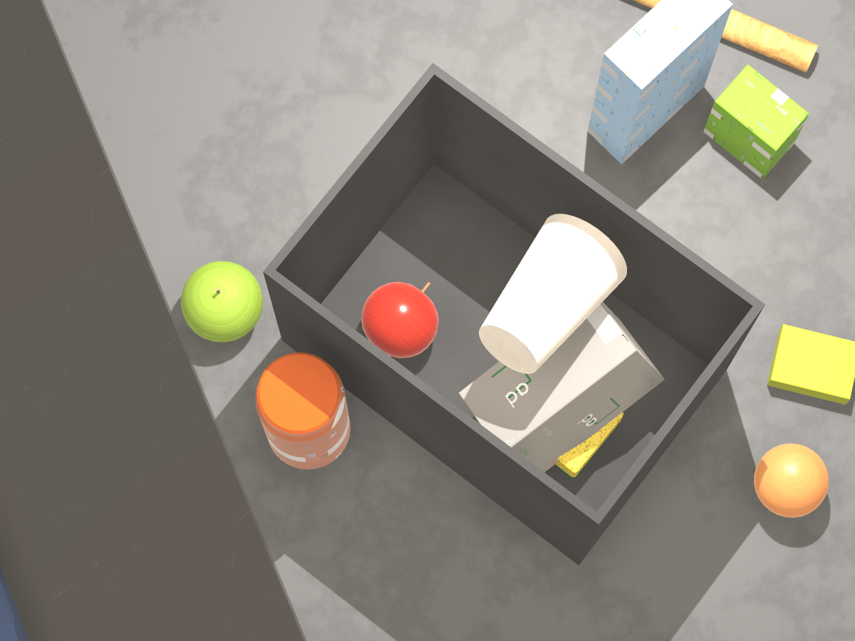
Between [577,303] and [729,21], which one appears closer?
[577,303]

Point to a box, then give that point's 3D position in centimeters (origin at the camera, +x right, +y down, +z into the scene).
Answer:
[755, 121], at (26.1, -15.8, 181.8)

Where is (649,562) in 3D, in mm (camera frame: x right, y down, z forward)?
(176, 192, 1814)

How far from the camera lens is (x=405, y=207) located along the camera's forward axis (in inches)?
74.01

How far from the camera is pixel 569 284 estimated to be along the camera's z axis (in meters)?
1.687

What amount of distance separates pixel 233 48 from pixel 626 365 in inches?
17.56

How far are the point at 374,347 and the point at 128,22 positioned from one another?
450 mm

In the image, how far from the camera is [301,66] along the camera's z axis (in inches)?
75.27

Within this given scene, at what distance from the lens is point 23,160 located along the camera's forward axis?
2523 millimetres

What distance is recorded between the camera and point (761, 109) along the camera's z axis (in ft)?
5.972

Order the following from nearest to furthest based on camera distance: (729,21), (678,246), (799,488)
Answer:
(678,246) → (799,488) → (729,21)

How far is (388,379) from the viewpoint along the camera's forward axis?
5.495ft

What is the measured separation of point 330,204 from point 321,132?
25.0 cm

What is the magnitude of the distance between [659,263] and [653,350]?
163 mm

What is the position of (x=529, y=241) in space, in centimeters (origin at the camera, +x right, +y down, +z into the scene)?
(8.3, -6.5, 187.3)

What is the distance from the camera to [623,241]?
1.714m

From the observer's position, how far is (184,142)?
1.896 m

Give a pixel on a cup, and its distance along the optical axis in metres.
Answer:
[551, 292], 1.683 metres

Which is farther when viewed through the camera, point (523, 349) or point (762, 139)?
point (762, 139)
